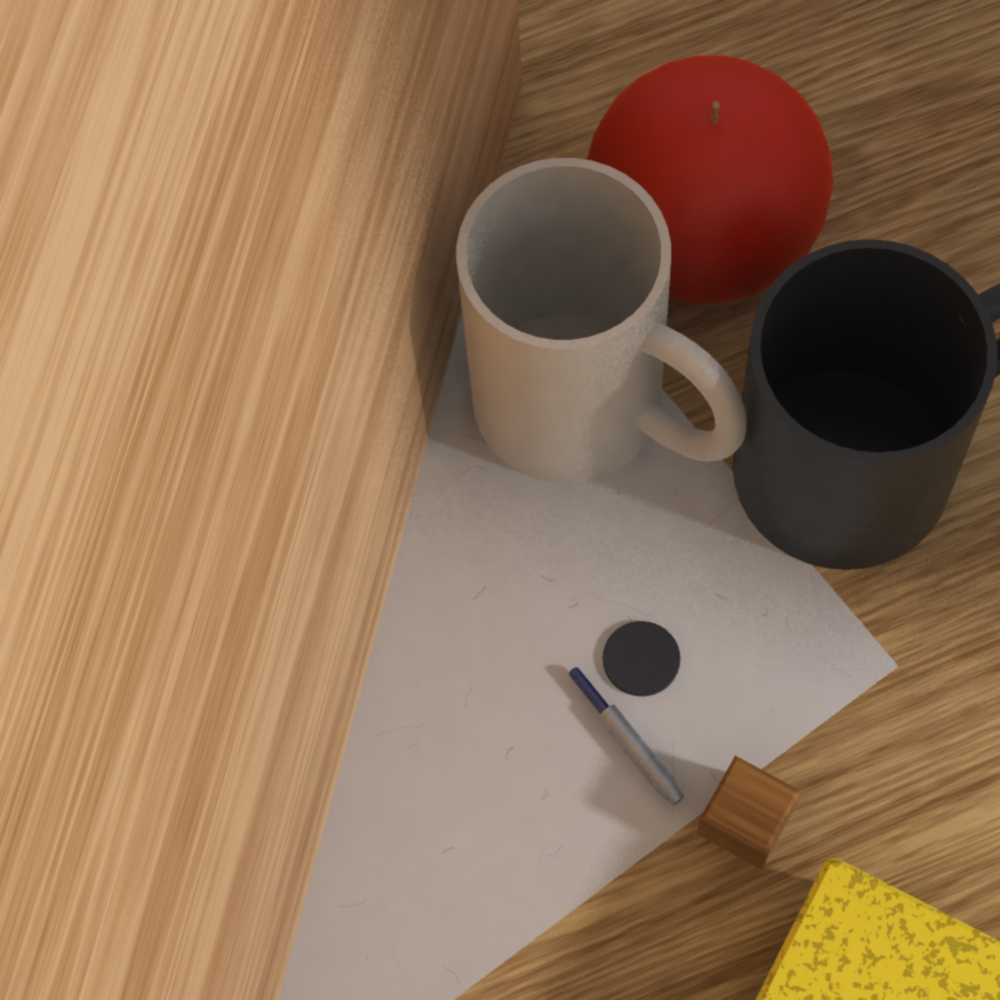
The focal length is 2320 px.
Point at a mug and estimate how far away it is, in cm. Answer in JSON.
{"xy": [572, 284], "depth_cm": 79.0}
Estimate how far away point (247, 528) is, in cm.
55.3
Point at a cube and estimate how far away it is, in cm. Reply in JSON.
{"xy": [748, 812], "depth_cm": 72.4}
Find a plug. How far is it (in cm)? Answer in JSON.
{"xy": [630, 741], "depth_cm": 75.1}
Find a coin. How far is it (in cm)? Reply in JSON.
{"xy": [641, 658], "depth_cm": 76.6}
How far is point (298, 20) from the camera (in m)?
0.502
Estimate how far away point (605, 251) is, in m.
0.761
